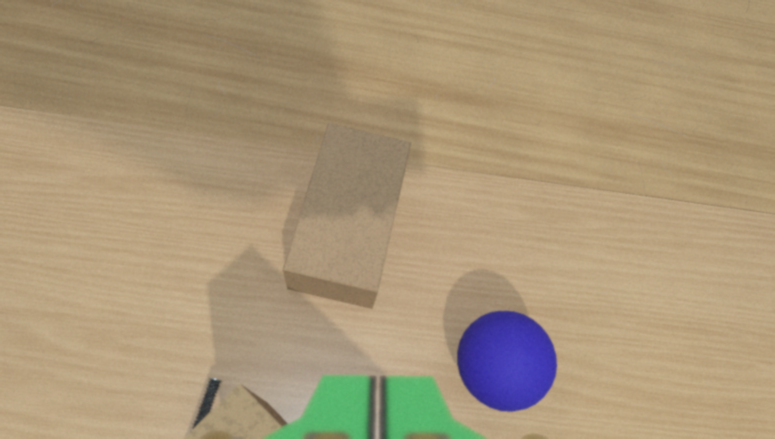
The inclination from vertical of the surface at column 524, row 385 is 54 deg.
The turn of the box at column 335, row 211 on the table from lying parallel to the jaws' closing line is 79 deg.
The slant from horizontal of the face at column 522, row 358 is 8 deg.
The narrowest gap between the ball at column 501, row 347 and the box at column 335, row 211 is 3.9 cm.
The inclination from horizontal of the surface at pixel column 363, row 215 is 0 deg.
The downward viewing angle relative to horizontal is 66 deg.
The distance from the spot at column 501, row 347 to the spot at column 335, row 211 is 8.6 cm.
